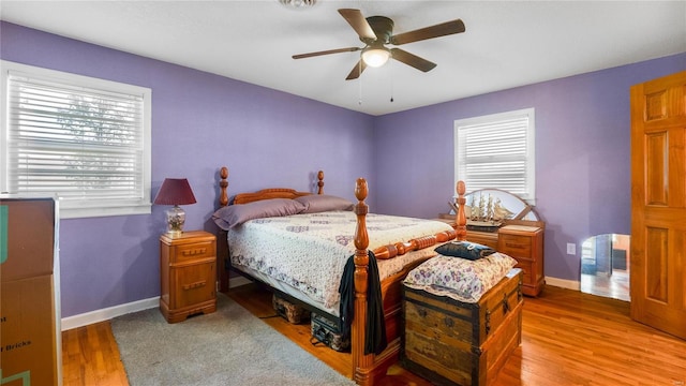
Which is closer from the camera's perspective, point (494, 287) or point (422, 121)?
point (494, 287)

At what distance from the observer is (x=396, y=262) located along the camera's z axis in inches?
84.4

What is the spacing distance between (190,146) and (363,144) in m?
2.90

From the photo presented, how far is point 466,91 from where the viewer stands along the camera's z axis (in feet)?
13.2

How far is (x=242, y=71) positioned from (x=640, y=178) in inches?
159

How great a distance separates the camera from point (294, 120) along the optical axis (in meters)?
4.23

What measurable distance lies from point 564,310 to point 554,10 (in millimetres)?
2689

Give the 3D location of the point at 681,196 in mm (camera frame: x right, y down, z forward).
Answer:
(2757, 31, 2455)

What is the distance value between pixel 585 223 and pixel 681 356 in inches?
59.5

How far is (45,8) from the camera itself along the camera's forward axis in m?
2.17

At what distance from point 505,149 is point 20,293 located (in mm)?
4464

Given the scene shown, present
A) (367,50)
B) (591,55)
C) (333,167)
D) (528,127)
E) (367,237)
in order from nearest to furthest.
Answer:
(367,237) < (367,50) < (591,55) < (528,127) < (333,167)

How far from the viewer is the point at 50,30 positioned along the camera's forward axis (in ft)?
8.13

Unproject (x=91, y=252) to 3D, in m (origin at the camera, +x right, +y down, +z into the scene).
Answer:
(-2.26, 0.54, 2.71)

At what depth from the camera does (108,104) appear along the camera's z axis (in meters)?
2.80

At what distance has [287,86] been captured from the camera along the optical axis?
12.7ft

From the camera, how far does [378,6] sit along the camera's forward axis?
2.13 m

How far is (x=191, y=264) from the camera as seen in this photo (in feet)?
9.09

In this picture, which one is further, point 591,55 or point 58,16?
point 591,55

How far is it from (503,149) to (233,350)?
3.86 meters

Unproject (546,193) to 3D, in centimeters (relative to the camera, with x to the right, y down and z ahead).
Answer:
(247, 1, 366)

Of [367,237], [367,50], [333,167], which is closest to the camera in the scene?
[367,237]

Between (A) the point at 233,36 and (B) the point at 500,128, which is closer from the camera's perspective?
(A) the point at 233,36
